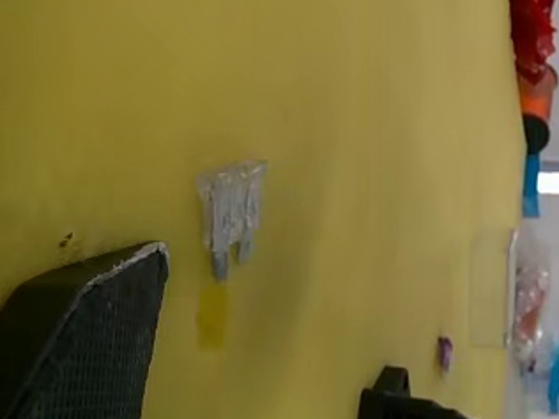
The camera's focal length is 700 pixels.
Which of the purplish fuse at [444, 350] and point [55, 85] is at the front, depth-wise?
point [55, 85]
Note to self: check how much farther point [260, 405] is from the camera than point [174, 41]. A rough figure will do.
about 3 cm
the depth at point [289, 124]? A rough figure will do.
about 14 cm
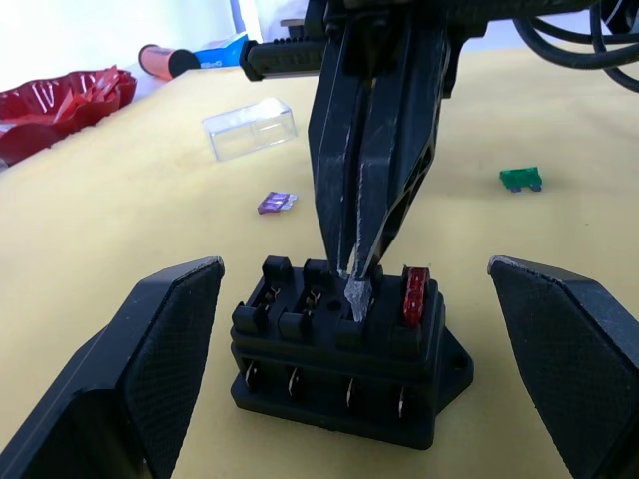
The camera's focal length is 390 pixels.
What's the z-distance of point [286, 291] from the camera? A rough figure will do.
about 13 cm
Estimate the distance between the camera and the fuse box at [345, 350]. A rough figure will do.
about 11 cm
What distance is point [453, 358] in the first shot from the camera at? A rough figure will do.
about 36 cm
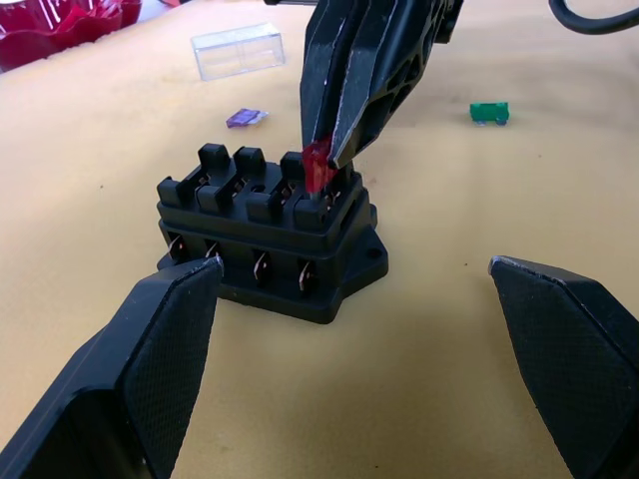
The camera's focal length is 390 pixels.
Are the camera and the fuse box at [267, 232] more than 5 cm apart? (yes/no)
yes
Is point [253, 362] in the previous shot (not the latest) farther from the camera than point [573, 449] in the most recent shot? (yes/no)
yes
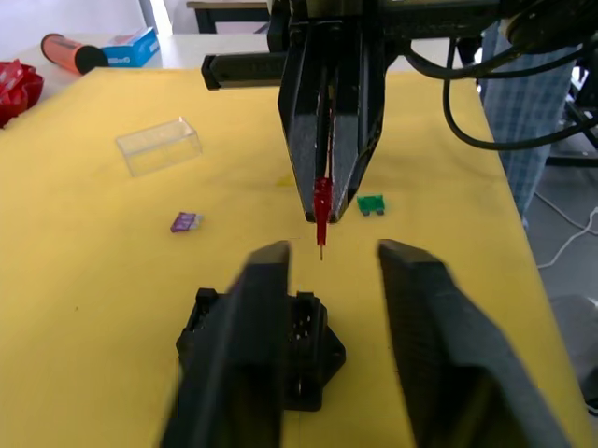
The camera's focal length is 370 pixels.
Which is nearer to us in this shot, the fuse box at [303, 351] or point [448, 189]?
the fuse box at [303, 351]
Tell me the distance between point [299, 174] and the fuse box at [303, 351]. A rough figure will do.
about 9 cm
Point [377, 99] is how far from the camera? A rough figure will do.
about 11 cm
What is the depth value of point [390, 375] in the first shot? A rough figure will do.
about 22 cm
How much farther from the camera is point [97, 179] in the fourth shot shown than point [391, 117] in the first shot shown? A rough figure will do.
9 cm
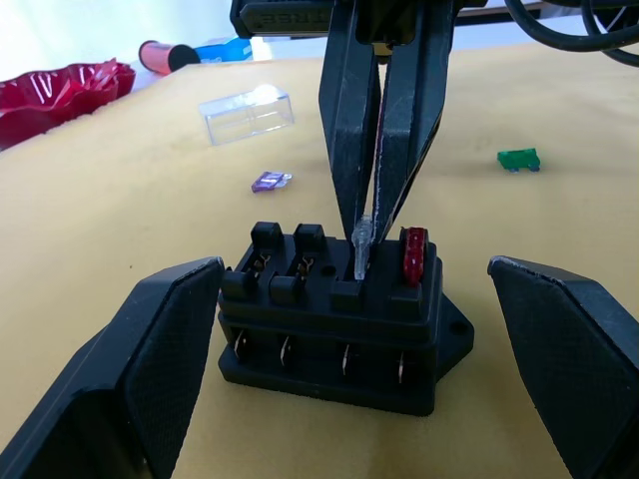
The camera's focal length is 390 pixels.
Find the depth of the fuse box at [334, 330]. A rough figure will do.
about 11 cm
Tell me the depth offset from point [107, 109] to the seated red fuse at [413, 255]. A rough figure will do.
about -34 cm
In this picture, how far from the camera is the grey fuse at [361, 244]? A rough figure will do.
about 11 cm
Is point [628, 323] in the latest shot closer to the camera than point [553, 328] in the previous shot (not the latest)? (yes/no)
yes
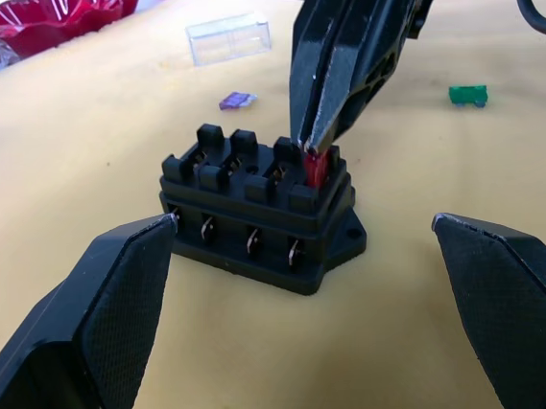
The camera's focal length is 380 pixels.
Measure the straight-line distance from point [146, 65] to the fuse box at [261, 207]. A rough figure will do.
about 26 cm
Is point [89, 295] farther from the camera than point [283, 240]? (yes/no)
no
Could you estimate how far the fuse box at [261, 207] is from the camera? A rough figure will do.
about 12 cm
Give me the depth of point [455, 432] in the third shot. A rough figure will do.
about 9 cm
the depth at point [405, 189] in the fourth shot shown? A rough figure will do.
about 27 cm
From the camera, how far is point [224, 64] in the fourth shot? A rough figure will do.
about 16 cm
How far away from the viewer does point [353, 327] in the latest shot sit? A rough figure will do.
about 11 cm
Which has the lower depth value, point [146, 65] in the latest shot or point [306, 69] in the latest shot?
point [306, 69] in the latest shot
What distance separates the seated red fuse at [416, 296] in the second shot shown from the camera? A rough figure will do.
about 11 cm
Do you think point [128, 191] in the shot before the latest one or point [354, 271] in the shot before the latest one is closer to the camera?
point [354, 271] in the shot before the latest one
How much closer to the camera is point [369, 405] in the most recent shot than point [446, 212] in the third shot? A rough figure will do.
5 cm
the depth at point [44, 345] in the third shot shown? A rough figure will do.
about 12 cm
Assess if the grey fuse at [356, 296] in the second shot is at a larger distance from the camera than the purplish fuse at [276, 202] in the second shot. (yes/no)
no
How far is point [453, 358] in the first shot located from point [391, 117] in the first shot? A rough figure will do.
about 18 cm
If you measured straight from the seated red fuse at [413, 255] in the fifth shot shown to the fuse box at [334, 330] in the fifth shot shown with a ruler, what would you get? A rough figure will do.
about 3 cm
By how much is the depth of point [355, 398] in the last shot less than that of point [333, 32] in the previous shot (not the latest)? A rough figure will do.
2 cm
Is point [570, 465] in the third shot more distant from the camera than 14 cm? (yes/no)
no
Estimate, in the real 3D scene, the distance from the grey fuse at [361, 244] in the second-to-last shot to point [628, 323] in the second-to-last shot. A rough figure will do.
about 7 cm
